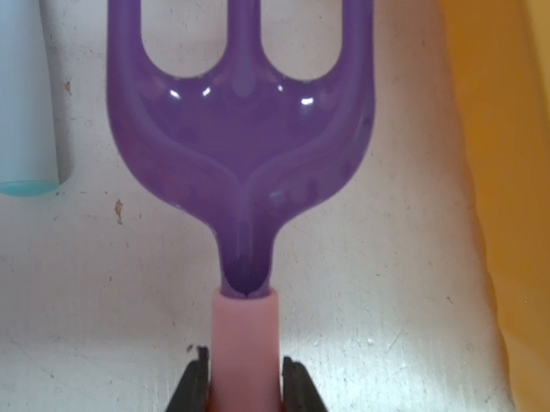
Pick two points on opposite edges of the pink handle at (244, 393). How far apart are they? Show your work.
True size: about 1.7 cm
Edges: (210, 393), (280, 393)
Size in pixels = 280 - 210 = 70 px
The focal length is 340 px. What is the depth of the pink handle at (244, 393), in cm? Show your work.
Distance from the camera = focal length * true size / size in pixels = 340 * 1.7 / 70 = 8.3 cm
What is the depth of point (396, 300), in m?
0.151
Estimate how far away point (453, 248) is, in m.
0.150
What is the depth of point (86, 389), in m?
0.157
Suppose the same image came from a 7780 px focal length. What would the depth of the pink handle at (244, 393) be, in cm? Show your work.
Distance from the camera = focal length * true size / size in pixels = 7780 * 1.7 / 70 = 188.9 cm
